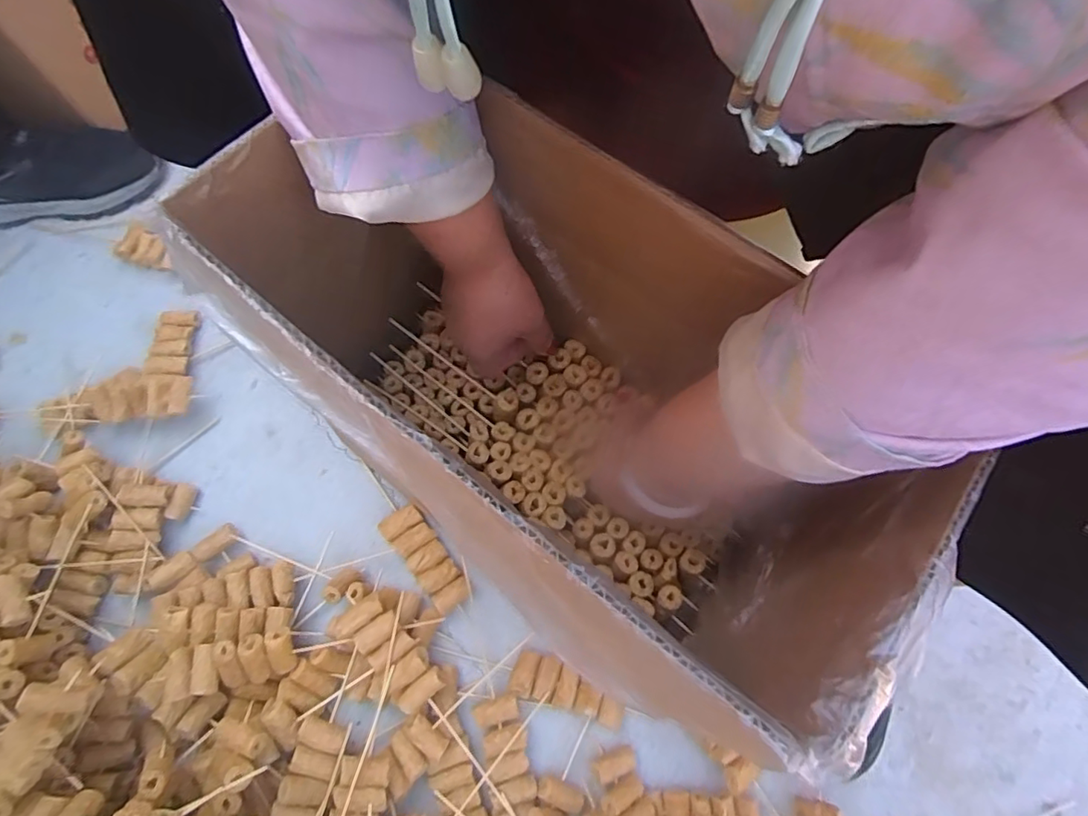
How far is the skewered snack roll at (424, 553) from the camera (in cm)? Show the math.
Edge pixels: (393, 512), (459, 605)
True size ≈ 11.0 cm
Size in pixels = √((459 − 393)² + (605 − 512)²) = 114 px
Focal length ≈ 570 px
Depth = focal length × true size ÷ size in pixels = 570 × 11.0 ÷ 114 = 55.0 cm
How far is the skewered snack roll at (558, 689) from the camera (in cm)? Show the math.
Edge pixels: (510, 672), (624, 709)
True size ≈ 10.8 cm
Size in pixels = √((624 − 510)² + (709 − 672)²) = 120 px
Depth = focal length × true size ÷ size in pixels = 570 × 10.8 ÷ 120 = 51.3 cm
